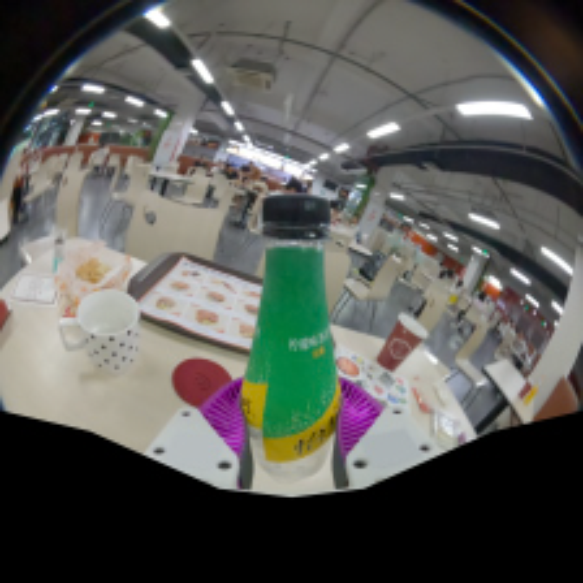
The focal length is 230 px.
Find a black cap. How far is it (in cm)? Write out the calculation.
Location: (295, 217)
Edge pixels: (295, 193), (295, 238)
Size in pixels = 238 - 193 = 45 px
Actual size ≈ 1.7 cm
Distance = focal length · actual size / size in pixels = 230 · 1.7 / 45 = 8.7 cm
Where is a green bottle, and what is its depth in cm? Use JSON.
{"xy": [295, 334], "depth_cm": 9.0}
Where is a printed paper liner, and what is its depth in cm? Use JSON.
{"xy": [204, 298], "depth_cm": 45.1}
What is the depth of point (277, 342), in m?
0.091
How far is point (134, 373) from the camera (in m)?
0.232
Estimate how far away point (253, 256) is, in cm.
286.5
